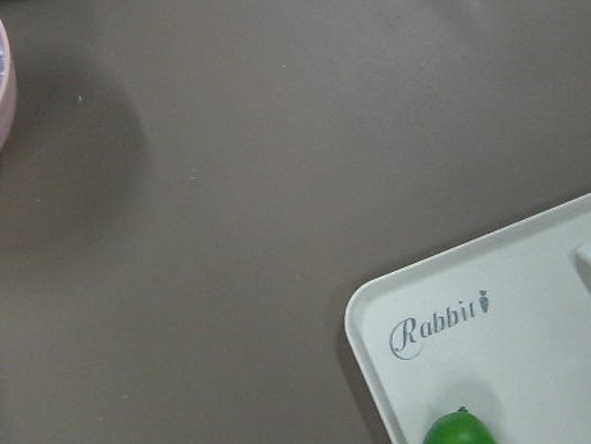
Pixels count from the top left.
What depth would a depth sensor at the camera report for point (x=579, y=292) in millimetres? 489
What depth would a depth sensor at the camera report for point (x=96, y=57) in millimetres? 529
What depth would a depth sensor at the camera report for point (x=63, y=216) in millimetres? 476
